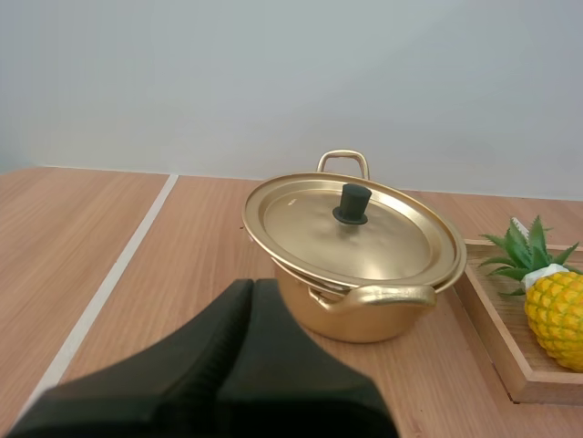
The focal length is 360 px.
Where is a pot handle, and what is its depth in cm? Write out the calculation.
Location: (420, 297)
Opposite edges: (315, 300), (436, 296)
Apparent size = √((436 - 315)² + (300 - 296)²) = 121 px
Actual size ≈ 7.7 cm
Distance from the camera = focal length × actual size / apparent size = 360 × 7.7 / 121 = 22.9 cm
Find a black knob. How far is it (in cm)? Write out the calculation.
Location: (355, 198)
Opposite edges: (349, 224), (354, 184)
Apparent size = √((354 - 349)² + (224 - 184)²) = 40 px
Actual size ≈ 3.2 cm
Distance from the camera = focal length × actual size / apparent size = 360 × 3.2 / 40 = 28.8 cm
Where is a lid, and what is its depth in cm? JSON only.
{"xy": [342, 230], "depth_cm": 27.1}
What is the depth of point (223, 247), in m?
0.36
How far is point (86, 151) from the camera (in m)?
0.47
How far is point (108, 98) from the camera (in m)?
0.43
